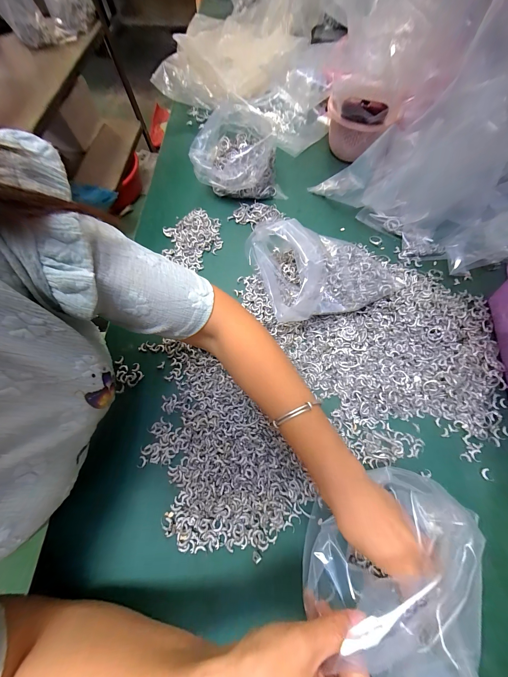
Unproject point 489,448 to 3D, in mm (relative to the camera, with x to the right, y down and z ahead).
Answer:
(329, 153, 336)

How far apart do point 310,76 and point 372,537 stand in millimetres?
731

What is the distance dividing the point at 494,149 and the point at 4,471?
2.295ft

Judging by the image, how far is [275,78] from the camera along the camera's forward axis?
0.533 metres

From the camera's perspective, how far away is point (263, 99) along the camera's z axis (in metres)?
0.570

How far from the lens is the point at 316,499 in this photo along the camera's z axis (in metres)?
0.310

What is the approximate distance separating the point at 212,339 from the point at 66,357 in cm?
13.0

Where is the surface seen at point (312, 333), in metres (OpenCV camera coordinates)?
(0.096, -0.009, 0.392)

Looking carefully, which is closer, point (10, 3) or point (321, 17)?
point (321, 17)

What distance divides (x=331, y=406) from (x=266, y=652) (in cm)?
24.8

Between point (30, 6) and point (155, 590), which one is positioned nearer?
point (155, 590)

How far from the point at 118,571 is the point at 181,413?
0.622 ft

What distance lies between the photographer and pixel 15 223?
0.470 feet

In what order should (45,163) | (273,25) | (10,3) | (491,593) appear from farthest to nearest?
(10,3) > (273,25) > (491,593) > (45,163)

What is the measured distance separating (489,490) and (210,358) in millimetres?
420

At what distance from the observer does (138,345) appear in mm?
390

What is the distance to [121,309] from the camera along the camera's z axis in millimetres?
210

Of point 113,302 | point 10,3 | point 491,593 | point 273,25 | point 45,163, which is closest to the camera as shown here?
point 45,163

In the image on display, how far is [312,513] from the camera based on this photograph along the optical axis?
0.305m

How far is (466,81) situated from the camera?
49.0 centimetres

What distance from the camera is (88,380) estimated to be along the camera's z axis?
0.729 ft

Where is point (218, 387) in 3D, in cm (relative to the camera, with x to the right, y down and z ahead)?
(-5.3, 7.3, 36.0)

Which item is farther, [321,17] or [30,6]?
[30,6]
